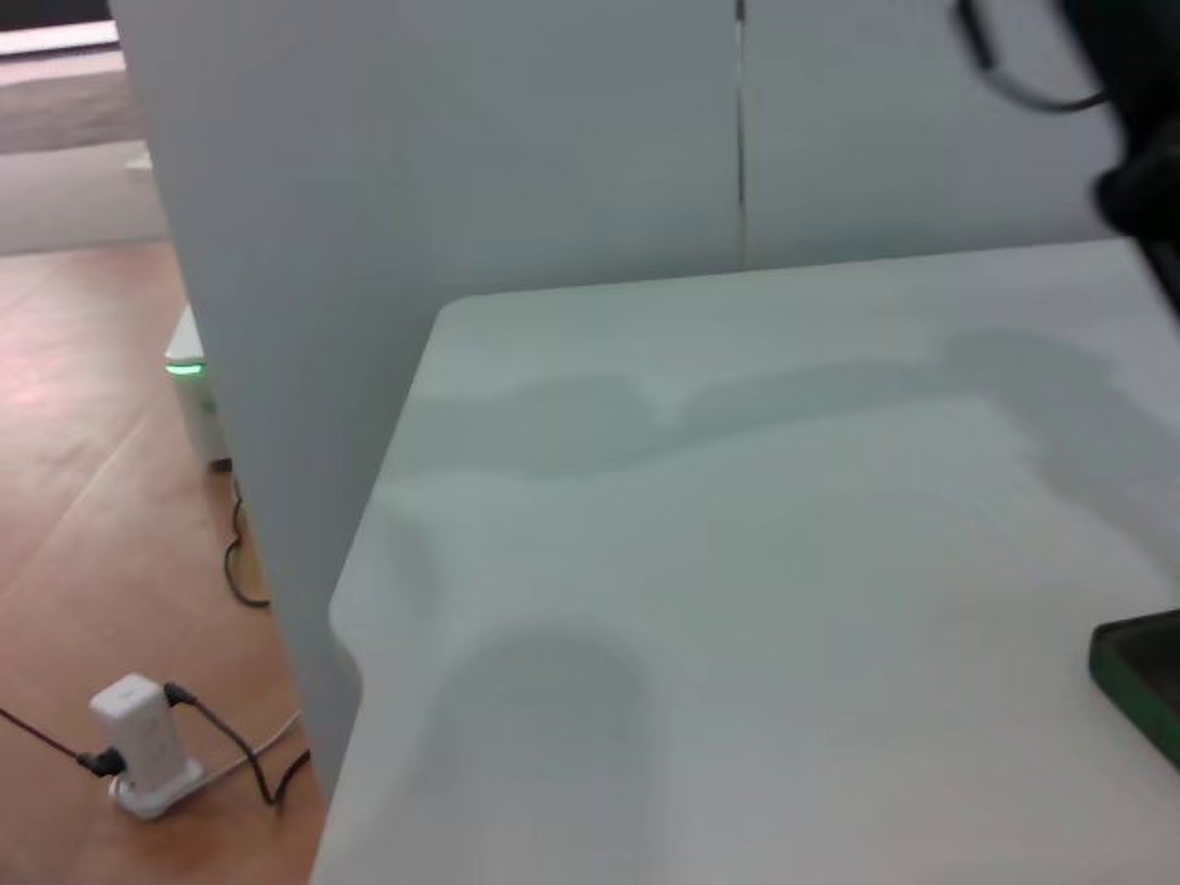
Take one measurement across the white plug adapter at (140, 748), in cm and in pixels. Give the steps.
Physical span: about 16.2 cm
Edges: (109, 687), (169, 805)
Span in the image = sqrt((169 - 109)^2 + (805 - 687)^2) = 132 px
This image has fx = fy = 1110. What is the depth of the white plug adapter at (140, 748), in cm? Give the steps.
Depth = focal length * physical span / span in the image = 1110 * 16.2 / 132 = 136.2 cm
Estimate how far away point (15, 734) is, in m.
1.519
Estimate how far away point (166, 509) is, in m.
2.012
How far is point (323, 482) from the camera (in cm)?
85.0
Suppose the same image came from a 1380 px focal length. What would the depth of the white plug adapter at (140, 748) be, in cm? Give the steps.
Depth = focal length * physical span / span in the image = 1380 * 16.2 / 132 = 169.4 cm
